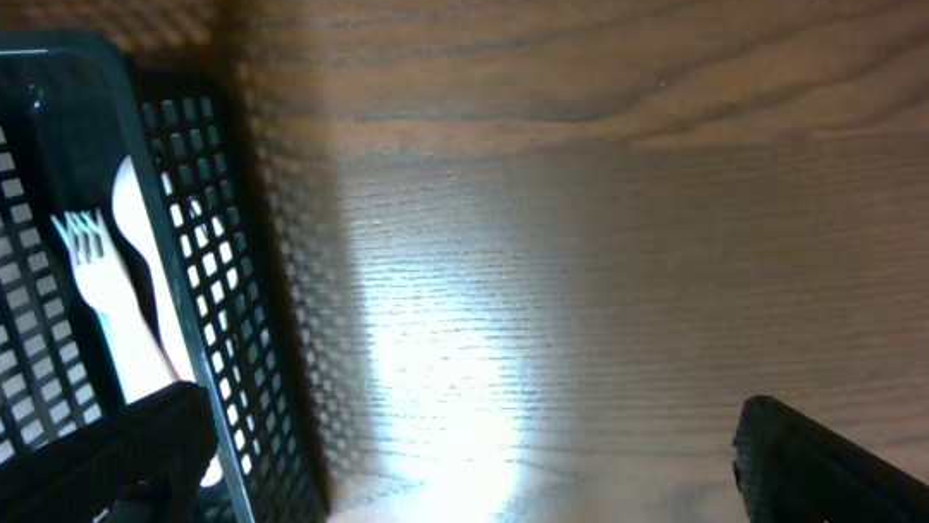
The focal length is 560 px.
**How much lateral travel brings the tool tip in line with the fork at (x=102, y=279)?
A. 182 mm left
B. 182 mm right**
A.

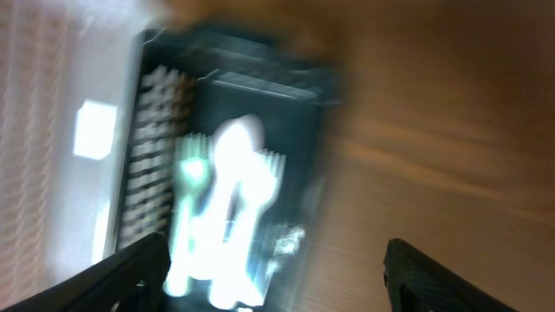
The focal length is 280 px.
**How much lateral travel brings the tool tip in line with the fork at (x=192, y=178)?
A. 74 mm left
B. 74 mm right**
A.

